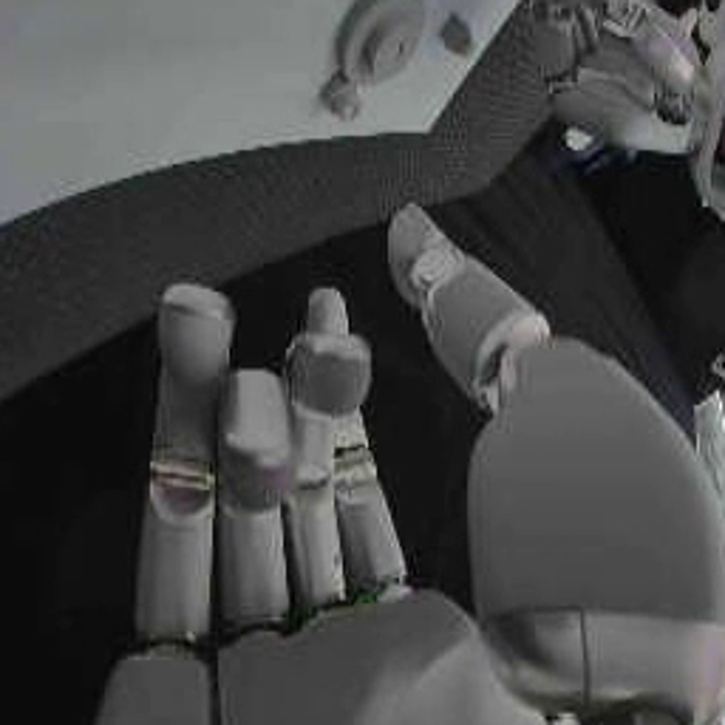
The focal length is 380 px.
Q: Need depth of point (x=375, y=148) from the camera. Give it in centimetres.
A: 32.8 centimetres.
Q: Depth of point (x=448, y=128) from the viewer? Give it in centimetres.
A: 38.7 centimetres.
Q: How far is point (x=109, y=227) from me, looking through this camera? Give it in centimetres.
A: 18.4 centimetres.
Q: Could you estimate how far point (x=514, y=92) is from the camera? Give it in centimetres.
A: 40.6 centimetres.
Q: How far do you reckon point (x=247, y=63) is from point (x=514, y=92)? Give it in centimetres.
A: 37.6 centimetres.
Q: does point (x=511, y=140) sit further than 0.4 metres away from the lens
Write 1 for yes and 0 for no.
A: 1
